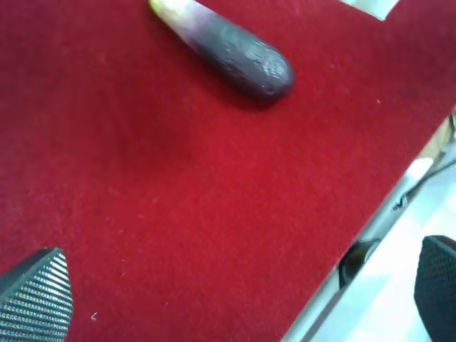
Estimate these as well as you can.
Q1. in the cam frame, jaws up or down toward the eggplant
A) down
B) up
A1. B

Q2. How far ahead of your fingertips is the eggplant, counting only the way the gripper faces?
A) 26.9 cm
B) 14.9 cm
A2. A

